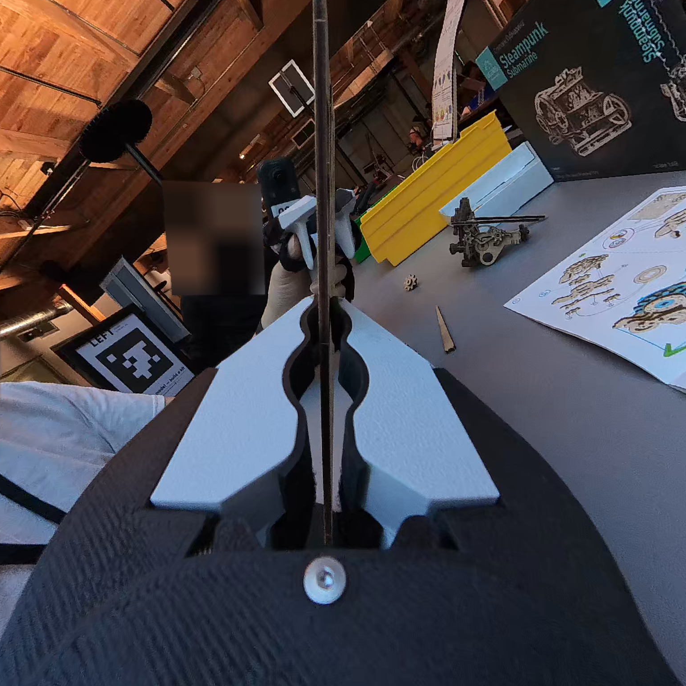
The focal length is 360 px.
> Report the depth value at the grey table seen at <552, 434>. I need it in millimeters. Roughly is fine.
about 179 millimeters
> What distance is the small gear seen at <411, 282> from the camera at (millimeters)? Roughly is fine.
about 500 millimeters
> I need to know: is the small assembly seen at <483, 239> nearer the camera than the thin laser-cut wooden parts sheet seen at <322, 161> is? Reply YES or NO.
NO
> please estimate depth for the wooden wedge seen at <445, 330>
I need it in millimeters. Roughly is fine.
about 332 millimeters
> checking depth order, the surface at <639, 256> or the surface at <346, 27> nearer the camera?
the surface at <639, 256>
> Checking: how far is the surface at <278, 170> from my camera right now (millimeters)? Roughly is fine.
about 406 millimeters
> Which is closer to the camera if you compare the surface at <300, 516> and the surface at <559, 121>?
the surface at <300, 516>
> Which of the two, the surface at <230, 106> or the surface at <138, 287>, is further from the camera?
the surface at <230, 106>
